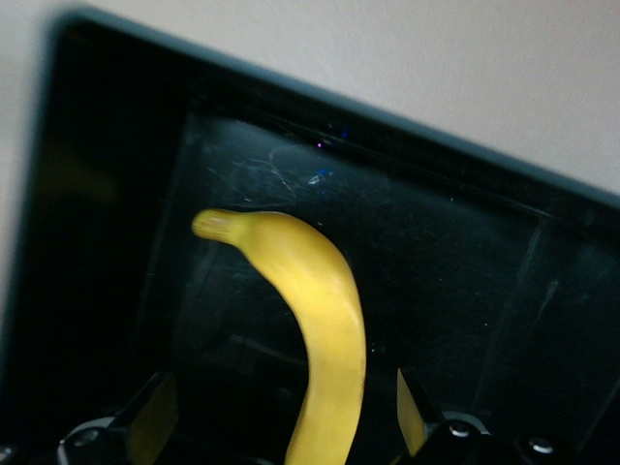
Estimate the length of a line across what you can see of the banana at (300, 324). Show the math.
True size ≈ 14.1 cm
Edges: (256, 212), (349, 447)
Size in pixels = √((349 − 256)² + (447 − 212)²) = 253 px
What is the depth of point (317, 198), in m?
0.215
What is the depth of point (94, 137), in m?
0.144
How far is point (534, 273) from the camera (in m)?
0.219
